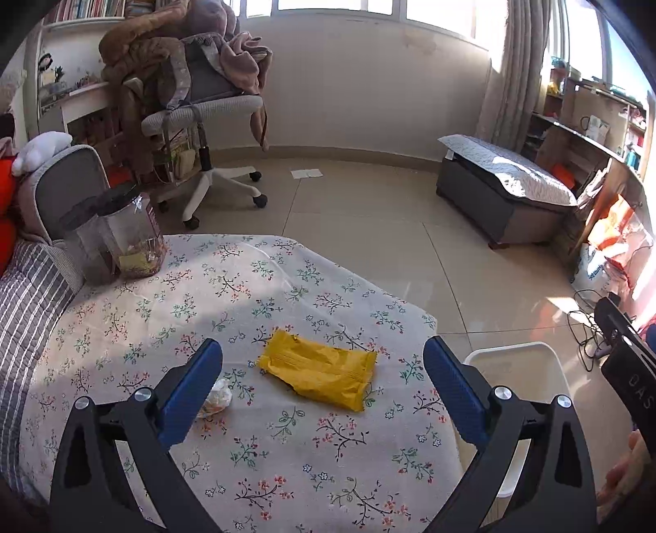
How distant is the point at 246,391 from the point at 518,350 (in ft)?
1.316

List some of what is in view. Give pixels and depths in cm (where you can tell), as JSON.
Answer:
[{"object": "yellow wrapper", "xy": [320, 368], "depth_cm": 27.2}, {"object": "floral-cloth table", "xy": [246, 295], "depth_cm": 36.4}, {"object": "cushioned seat", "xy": [25, 263]}, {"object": "grey ottoman", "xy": [504, 197], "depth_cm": 80.0}, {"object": "small crumpled white scrap", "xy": [217, 397], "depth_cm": 22.6}]

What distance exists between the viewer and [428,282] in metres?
0.779

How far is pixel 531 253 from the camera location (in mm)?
944

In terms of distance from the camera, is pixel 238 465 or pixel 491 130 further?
pixel 491 130

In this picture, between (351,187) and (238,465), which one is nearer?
(238,465)

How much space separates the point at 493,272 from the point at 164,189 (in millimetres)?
1773

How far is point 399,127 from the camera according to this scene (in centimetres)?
143.6

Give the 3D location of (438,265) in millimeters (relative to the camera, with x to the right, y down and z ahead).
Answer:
(417, -23, 844)

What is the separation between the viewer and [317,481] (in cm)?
18.4

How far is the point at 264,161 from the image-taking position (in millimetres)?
1564

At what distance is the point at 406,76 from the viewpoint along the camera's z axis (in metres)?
1.178

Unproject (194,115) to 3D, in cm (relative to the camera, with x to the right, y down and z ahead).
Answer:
(-43.1, -52.5, 64.8)

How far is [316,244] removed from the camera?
90.2 centimetres

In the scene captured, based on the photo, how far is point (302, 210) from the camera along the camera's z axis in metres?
1.078

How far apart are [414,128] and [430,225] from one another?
85.8 cm

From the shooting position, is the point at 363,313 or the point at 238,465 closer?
the point at 238,465

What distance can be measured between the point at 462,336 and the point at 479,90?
164.3 cm
